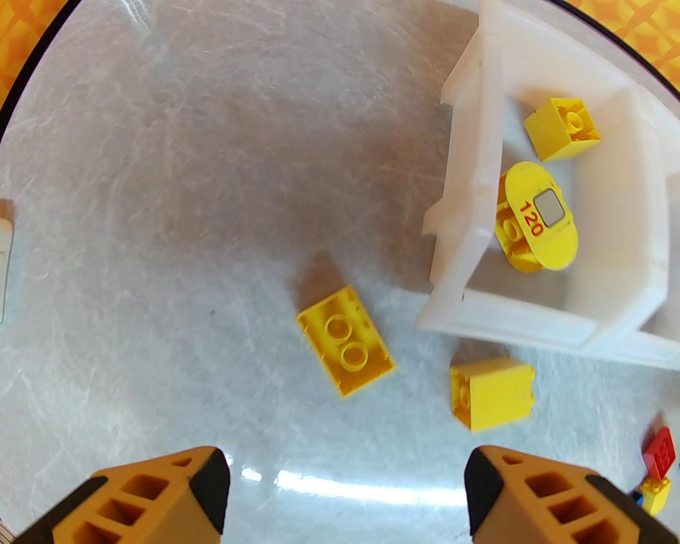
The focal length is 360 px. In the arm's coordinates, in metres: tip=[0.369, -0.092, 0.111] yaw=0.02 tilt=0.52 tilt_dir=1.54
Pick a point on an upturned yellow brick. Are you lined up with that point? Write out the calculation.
Upturned yellow brick: pixel (346, 340)
Going straight down, the gripper lands at: (313, 375)
Error right in the picture: about 0.015 m
Error up in the picture: about 0.023 m
Picture right, in the arm's axes = (cos(yaw), sin(yaw)) = (cos(0.02), sin(0.02)) = (1.000, 0.020)
Picture up, in the arm's axes = (-sin(yaw), cos(yaw)) = (-0.020, 1.000)
Move = error right * picture right + error up * picture up = 0.015 * (1.000, 0.020) + 0.023 * (-0.020, 1.000) = (0.015, 0.023) m
Target = tip + move = (0.369, -0.092) + (0.015, 0.023) = (0.384, -0.069) m
Distance to move = sqrt(0.015^2 + 0.023^2) = 0.027 m
Lined up (within 0.02 m)? 0.027 >= 0.02, so no
